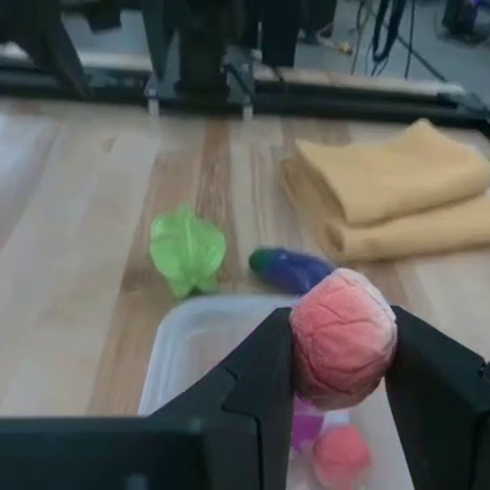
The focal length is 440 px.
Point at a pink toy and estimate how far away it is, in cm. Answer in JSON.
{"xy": [343, 325], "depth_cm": 8.8}
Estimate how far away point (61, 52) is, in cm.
26.4
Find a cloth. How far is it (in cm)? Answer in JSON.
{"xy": [392, 202], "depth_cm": 36.4}
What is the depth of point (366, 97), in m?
0.584
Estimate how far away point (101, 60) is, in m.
0.558
